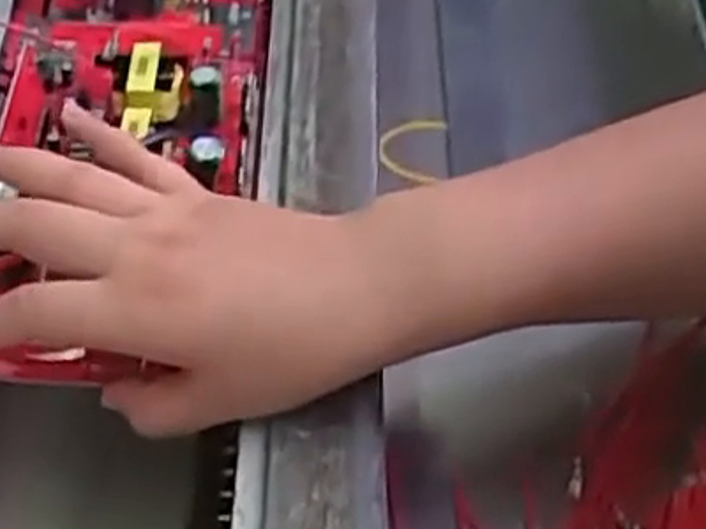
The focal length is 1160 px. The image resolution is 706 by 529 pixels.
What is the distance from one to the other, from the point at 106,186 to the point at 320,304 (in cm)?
8.8

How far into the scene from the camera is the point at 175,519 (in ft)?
1.658

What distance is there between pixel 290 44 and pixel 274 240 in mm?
172

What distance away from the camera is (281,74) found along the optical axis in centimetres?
53.4

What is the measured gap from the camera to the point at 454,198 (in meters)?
0.423

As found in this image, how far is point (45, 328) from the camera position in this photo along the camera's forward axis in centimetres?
39.0

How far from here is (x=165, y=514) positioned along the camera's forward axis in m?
0.507

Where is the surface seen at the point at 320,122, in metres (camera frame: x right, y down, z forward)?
(-0.016, -0.062, 0.514)

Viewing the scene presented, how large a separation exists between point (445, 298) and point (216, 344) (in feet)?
0.265

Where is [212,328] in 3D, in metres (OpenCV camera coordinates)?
(-0.048, 0.022, 0.393)

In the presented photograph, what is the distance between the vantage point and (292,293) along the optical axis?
1.307 feet

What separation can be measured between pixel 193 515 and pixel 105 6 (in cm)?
26.6

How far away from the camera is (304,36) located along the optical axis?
21.81 inches

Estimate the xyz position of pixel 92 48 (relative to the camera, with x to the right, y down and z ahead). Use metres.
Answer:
(-0.126, -0.105, 0.552)

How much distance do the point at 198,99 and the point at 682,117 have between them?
0.653 feet

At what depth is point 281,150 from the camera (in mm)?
507

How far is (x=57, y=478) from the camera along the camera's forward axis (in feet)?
1.685
